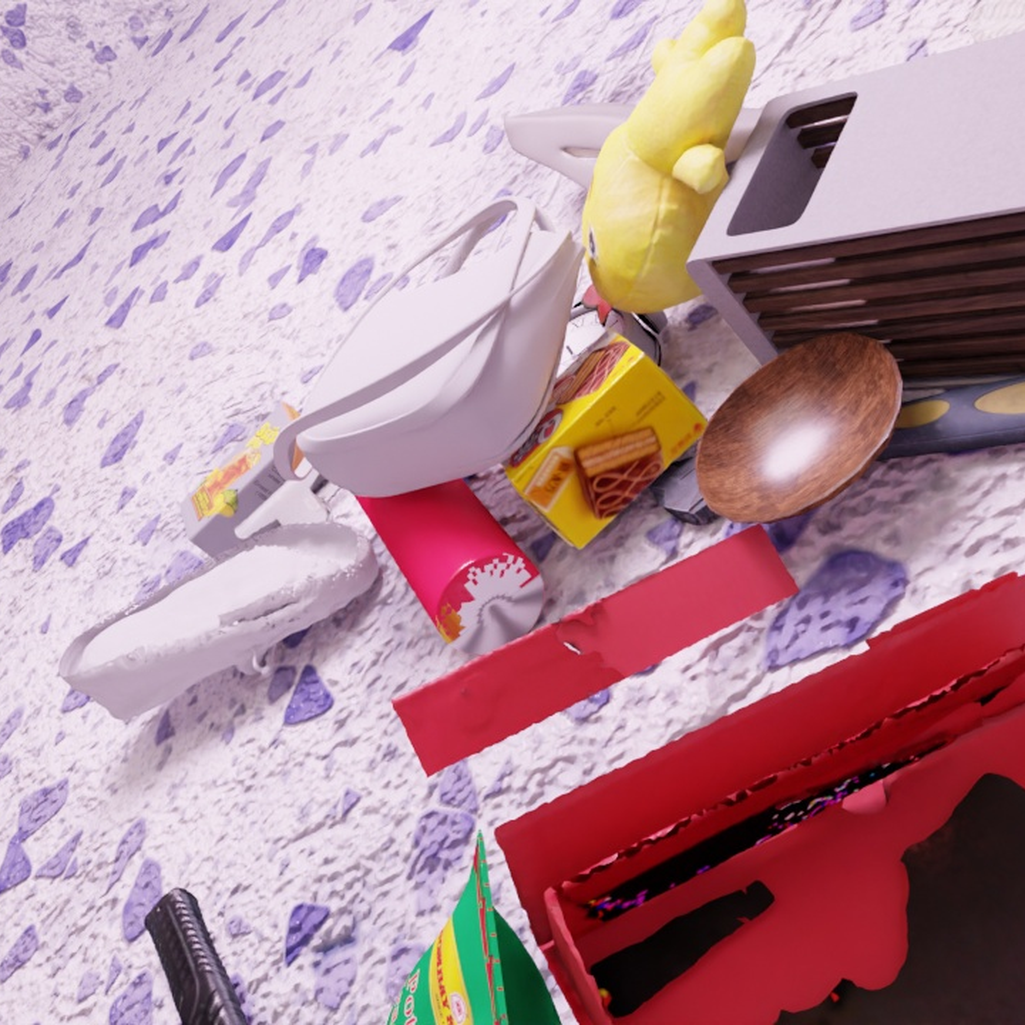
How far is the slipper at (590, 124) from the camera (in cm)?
91.0
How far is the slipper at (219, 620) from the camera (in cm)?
92.5
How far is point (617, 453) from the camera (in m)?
0.736
